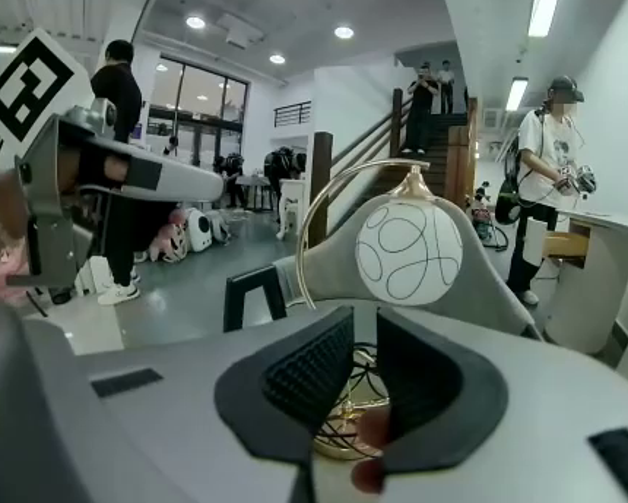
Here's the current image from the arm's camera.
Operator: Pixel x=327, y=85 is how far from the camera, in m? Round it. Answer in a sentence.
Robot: From where the picture was taken, pixel x=327, y=85 is about 1.99 meters away.
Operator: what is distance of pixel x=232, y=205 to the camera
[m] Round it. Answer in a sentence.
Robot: From the viewpoint of this photo, pixel x=232, y=205 is 4.64 meters away.
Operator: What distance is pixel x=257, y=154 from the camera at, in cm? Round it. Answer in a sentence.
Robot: Measured from the camera, pixel x=257, y=154 is 661 centimeters away.
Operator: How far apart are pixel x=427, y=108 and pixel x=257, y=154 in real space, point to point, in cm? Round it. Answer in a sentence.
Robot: The Euclidean distance from pixel x=427, y=108 to pixel x=257, y=154 measures 534 centimeters.
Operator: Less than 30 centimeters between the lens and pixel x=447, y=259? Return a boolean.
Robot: True
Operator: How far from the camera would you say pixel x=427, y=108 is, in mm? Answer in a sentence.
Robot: Pixel x=427, y=108 has a depth from the camera of 2802 millimeters.
